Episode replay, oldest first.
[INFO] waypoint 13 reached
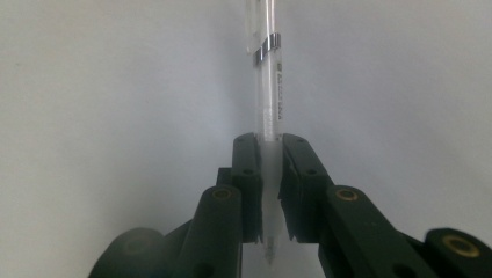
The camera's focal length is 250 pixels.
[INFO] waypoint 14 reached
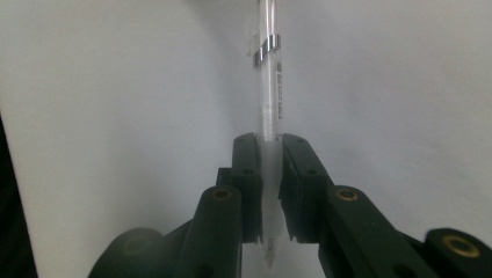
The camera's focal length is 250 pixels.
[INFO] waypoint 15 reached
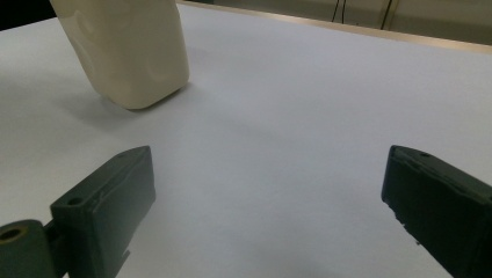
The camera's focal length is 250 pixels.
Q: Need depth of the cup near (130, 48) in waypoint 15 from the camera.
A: I'd estimate 0.199m.
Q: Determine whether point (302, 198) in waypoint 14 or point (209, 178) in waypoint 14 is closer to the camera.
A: That's point (302, 198) in waypoint 14.
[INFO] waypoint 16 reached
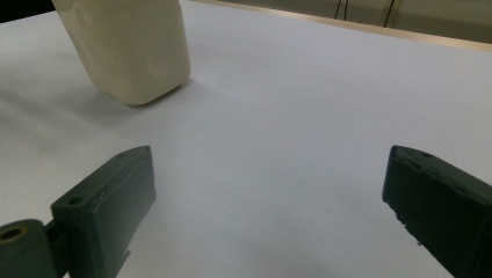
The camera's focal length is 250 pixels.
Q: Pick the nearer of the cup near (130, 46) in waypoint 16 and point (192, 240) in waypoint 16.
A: It looks like point (192, 240) in waypoint 16 is nearer.
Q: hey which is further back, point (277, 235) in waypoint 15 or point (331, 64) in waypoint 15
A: Point (331, 64) in waypoint 15 is further.
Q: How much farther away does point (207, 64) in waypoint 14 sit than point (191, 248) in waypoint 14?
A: 0.126m, approximately.
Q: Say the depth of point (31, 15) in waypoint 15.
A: Somewhere near 0.704m.
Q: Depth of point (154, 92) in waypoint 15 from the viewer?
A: About 0.234m.
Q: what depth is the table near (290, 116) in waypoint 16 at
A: I'd say 0.219m.
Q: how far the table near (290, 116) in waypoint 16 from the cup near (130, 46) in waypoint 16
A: Roughly 0.141m in a straight line.
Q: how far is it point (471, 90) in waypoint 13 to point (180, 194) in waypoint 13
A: About 0.178m.
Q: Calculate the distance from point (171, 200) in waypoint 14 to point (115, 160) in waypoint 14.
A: Looks like 0.046m.
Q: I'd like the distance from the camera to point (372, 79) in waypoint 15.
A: It's roughly 0.271m from the lens.
